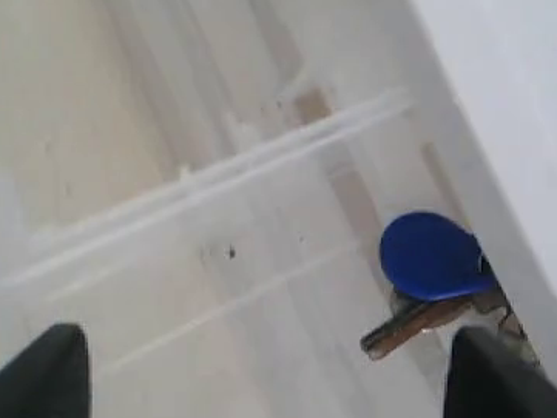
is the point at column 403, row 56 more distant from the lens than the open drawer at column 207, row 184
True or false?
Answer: False.
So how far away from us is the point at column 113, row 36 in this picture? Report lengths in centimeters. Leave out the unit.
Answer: 41.5
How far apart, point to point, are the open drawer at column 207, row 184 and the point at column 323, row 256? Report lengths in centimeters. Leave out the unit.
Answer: 7.7
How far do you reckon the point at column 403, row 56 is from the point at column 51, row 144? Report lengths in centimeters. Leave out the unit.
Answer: 24.6
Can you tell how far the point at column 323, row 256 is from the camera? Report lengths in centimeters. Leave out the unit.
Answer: 42.9
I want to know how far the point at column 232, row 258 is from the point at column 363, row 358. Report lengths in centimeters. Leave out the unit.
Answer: 9.2
